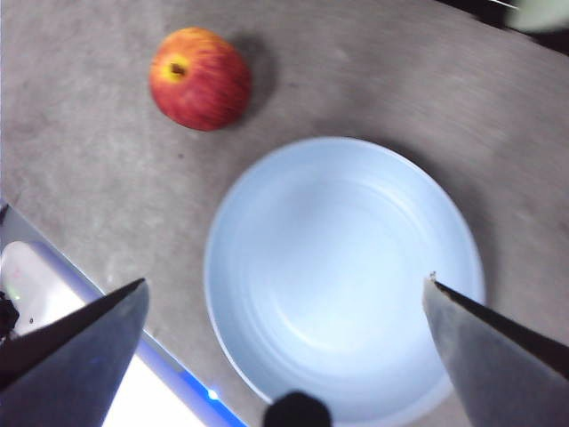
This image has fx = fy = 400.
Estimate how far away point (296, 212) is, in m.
0.32
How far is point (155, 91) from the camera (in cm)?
30.4
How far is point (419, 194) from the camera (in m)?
0.28
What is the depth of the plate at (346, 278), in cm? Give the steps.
Actual size: about 18.9 cm
Edges: (301, 390), (390, 150)
Size in the image = sqrt((390 - 301)^2 + (390 - 150)^2) = 256 px
Depth = focal length * actual size / size in the image = 400 * 18.9 / 256 = 29.5 cm
